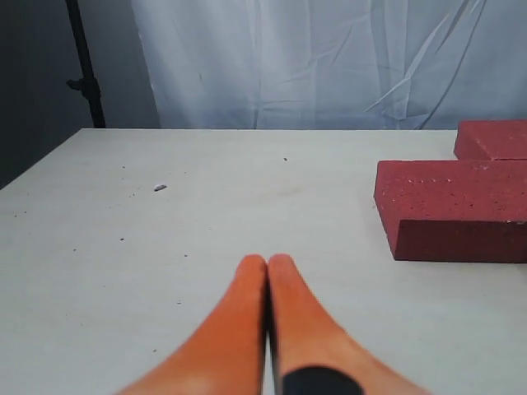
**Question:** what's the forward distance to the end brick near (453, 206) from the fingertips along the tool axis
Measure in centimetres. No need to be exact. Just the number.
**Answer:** 25

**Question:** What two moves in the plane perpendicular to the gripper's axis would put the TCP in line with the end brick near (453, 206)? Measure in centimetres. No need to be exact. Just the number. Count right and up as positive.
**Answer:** 18, -9

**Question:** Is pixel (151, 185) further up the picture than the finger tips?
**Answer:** yes

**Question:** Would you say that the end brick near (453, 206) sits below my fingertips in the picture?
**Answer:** no

